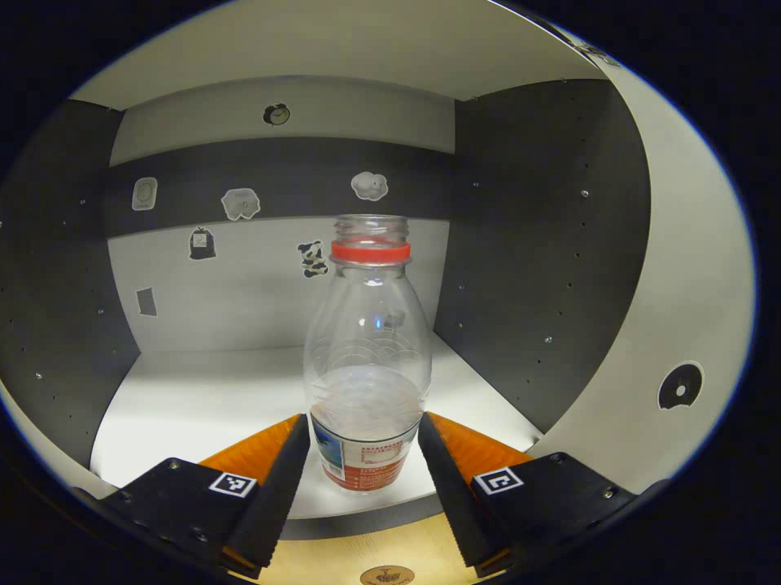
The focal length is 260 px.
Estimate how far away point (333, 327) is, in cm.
9.9
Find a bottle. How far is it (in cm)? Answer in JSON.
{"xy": [367, 346], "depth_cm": 9.6}
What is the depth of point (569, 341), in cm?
18.1
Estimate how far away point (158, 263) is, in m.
0.26
